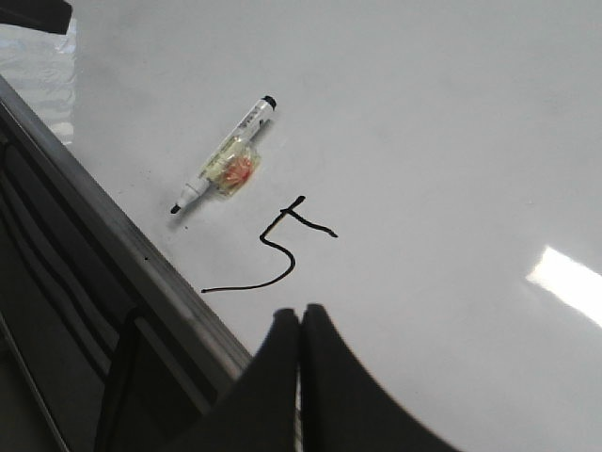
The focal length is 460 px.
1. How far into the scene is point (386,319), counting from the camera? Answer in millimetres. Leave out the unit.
304
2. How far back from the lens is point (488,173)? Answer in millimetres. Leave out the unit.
333
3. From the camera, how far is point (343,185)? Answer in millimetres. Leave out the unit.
365
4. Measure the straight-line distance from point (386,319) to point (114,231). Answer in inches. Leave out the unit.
9.7
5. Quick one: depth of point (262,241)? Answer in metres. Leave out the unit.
0.362
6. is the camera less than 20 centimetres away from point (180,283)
No.
